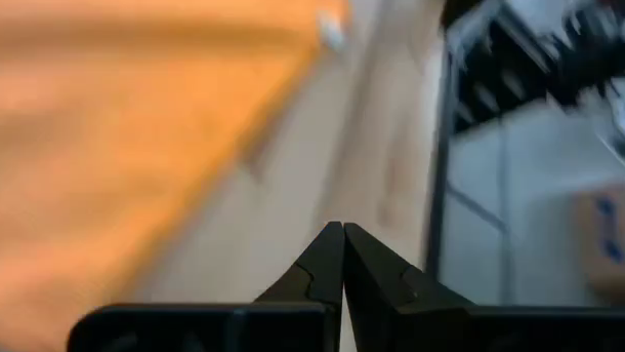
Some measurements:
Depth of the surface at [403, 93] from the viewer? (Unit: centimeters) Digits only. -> 29.7
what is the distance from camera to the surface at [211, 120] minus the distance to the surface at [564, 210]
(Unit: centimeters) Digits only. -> -236.5
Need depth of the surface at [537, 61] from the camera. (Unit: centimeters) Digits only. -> 46.7
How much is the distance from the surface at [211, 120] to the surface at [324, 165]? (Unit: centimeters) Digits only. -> 7.7
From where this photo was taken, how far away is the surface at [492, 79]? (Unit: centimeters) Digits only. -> 50.1
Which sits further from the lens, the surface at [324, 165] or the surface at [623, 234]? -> surface at [623, 234]
